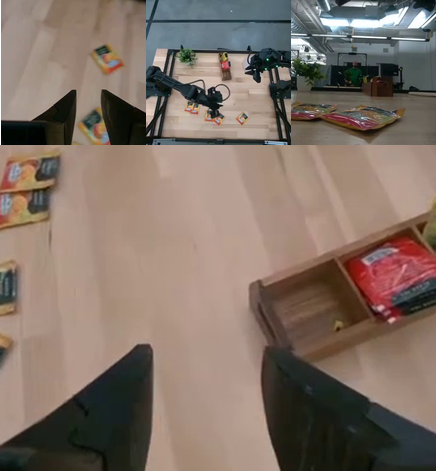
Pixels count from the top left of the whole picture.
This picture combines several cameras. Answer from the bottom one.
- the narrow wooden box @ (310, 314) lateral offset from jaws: 12 cm to the right
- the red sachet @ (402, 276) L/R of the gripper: right
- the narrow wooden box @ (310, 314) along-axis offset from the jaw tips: 28 cm
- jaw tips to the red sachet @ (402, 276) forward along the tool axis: 25 cm
